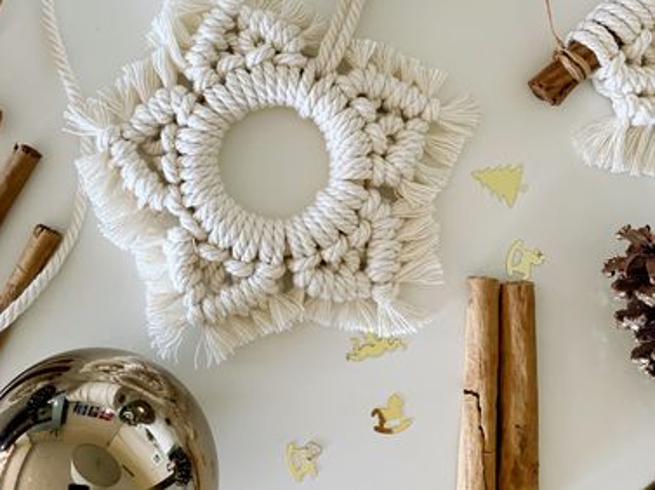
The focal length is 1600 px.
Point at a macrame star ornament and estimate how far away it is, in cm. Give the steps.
Pixel: (247, 245)
Endpoints: (115, 86), (438, 266)
Span in pixels = sqrt((438 - 115)^2 + (266 - 86)^2) = 370 px
Real span: about 12.5 cm
Depth = focal length * real span / span in pixels = 1600 * 12.5 / 370 = 54.1 cm
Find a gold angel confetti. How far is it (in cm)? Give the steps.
Pixel: (372, 346)
Endpoints: (346, 355), (403, 341)
Span in pixels = sqrt((403 - 346)^2 + (355 - 341)^2) = 59 px
Real span: about 2.0 cm
Depth = focal length * real span / span in pixels = 1600 * 2.0 / 59 = 54.2 cm
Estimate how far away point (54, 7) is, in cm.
55.2
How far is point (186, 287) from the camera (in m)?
0.529
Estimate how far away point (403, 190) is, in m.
0.540
